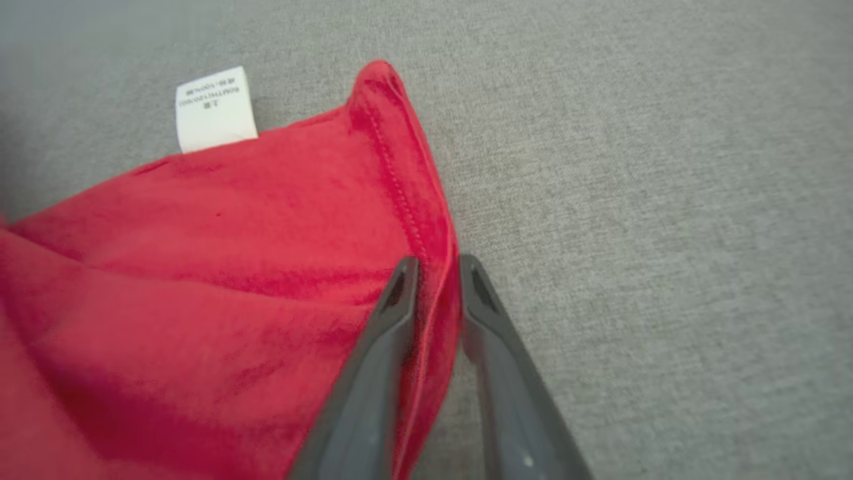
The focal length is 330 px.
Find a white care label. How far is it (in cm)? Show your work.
Pixel: (215, 107)
Endpoints: (176, 117), (251, 101)
Size in the image = √((251 − 176)² + (117 − 101)²) = 77 px
Physical size ≈ 2.8 cm
Depth = focal length × physical size / size in the image = 330 × 2.8 / 77 = 12.0 cm
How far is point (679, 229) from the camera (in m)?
0.094
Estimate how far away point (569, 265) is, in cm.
9.3
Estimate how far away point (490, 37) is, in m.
0.144
